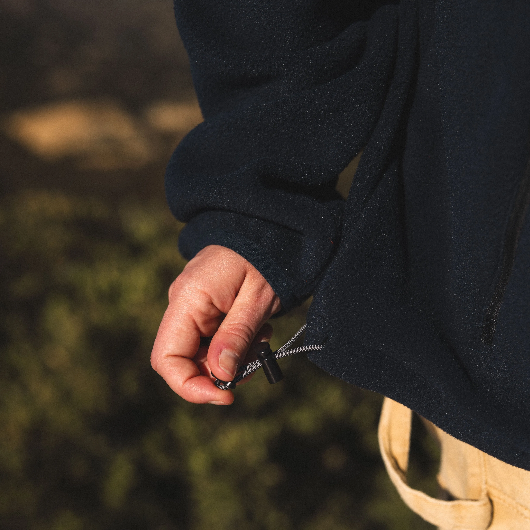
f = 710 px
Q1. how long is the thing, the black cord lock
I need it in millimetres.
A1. 26 mm

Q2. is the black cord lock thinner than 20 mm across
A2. yep

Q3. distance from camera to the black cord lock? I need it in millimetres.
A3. 431 mm

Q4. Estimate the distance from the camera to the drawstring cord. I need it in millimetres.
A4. 431 mm

